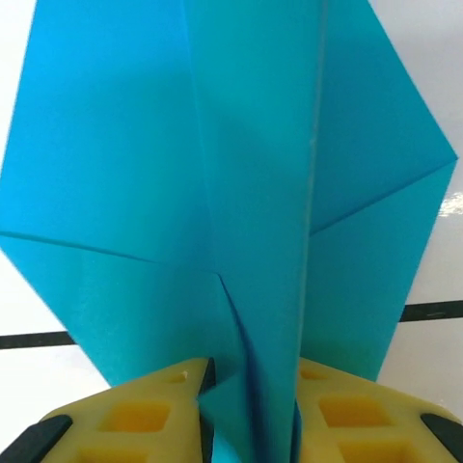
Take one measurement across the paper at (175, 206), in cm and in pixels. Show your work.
True size ~ 10.3 cm
Opposite edges: (2, 170), (419, 257)
Size in pixels = sqrt((419 - 2)**2 + (257 - 170)**2) = 426 px
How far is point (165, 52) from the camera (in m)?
0.086
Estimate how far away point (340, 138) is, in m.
0.082
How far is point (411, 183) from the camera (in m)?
0.081
